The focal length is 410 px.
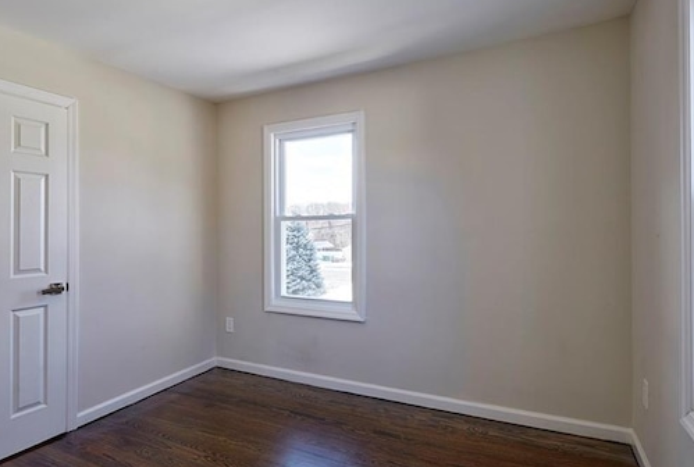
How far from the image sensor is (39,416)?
2.42m

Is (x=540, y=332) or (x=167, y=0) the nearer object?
(x=167, y=0)

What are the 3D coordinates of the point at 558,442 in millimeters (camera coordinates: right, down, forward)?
(1271, 1268, 2520)

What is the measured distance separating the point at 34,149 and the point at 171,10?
47.7 inches

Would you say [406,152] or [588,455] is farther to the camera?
[406,152]

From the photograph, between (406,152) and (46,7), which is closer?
(46,7)

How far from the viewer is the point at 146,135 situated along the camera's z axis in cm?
318

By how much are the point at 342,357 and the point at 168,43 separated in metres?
2.63

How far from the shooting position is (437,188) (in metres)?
2.97

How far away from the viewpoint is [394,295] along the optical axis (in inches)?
123

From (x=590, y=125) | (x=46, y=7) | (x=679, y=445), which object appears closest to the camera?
(x=679, y=445)

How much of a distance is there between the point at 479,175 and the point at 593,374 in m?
1.43

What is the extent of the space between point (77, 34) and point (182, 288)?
204 cm

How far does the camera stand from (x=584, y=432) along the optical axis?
259cm

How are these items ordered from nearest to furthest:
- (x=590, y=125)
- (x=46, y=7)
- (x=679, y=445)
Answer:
1. (x=679, y=445)
2. (x=46, y=7)
3. (x=590, y=125)

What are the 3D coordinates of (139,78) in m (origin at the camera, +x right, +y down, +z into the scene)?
(-1.64, -1.22, 3.13)

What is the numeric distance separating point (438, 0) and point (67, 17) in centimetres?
209

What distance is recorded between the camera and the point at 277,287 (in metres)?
3.65

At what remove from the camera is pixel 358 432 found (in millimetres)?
2625

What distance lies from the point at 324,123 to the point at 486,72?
126 cm

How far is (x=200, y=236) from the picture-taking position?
12.2 feet

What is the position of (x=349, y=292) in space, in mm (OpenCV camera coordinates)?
(14, 489, 3356)

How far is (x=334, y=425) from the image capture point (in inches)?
107
